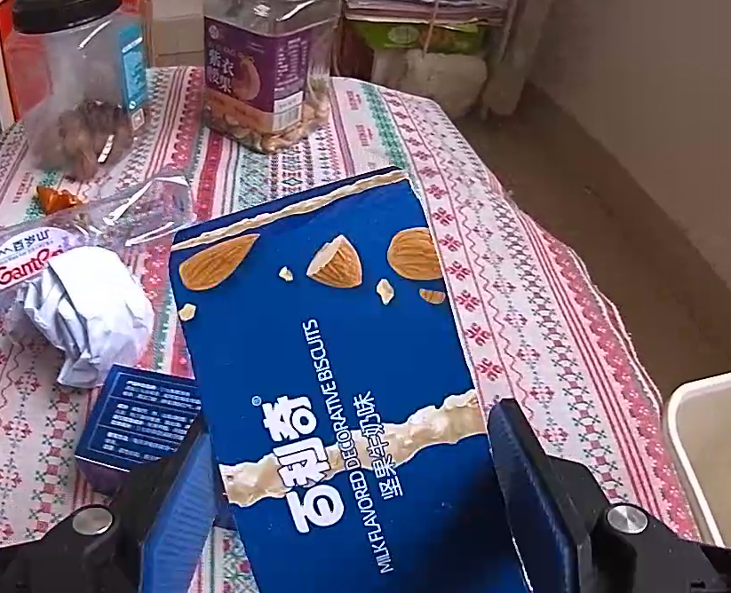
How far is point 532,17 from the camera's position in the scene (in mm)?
941

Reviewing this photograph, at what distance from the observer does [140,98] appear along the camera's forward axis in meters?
0.432

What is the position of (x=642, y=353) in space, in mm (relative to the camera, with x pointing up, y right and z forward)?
(-87, 407, 730)

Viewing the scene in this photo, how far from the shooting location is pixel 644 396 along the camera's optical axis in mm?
333

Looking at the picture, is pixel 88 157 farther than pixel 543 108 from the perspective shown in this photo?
No

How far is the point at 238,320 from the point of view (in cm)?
10.9

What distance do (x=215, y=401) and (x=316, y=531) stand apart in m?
0.033

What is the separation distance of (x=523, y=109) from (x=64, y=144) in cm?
99.9

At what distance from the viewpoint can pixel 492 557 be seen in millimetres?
101

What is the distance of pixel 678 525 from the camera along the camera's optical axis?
266mm

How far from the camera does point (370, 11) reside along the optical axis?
0.899m

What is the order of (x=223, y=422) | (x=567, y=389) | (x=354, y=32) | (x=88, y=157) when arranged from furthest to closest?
(x=354, y=32)
(x=88, y=157)
(x=567, y=389)
(x=223, y=422)

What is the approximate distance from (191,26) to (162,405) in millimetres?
1211

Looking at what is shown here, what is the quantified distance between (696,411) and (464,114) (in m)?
0.878

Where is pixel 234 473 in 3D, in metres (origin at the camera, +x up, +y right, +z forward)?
(-0.036, -0.026, 0.104)

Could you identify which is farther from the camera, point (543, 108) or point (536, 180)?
point (543, 108)

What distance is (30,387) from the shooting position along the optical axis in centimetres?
27.7

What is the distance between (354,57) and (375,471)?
3.503 feet

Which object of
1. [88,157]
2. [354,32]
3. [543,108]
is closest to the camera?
[88,157]

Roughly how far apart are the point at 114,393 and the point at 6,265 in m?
0.119

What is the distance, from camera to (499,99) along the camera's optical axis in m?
1.070

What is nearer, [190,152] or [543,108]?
[190,152]

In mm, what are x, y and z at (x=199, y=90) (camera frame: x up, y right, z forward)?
(217, -175, 530)
